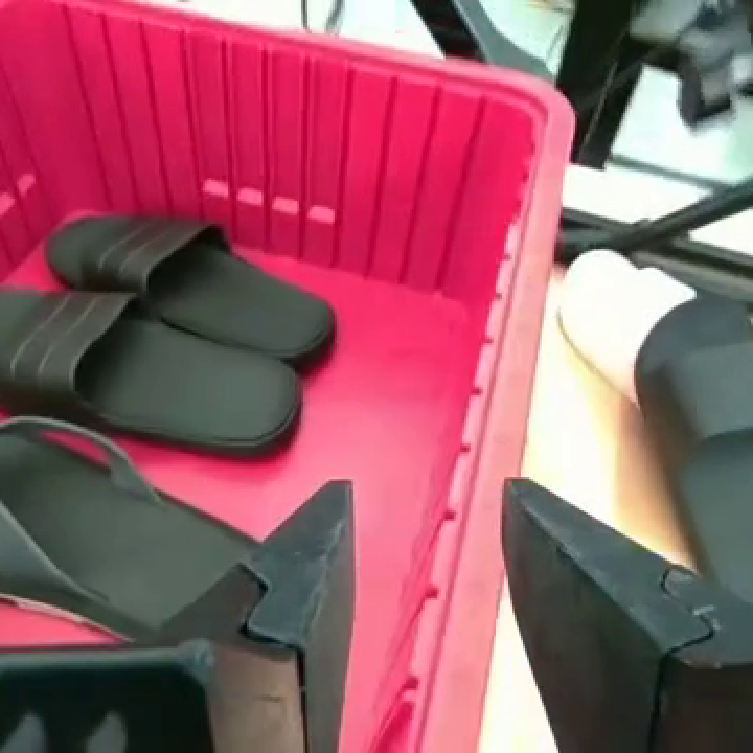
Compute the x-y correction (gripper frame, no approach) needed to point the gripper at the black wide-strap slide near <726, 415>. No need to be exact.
23 cm to the right; 12 cm down.
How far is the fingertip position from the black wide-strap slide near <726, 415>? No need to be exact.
40 cm.
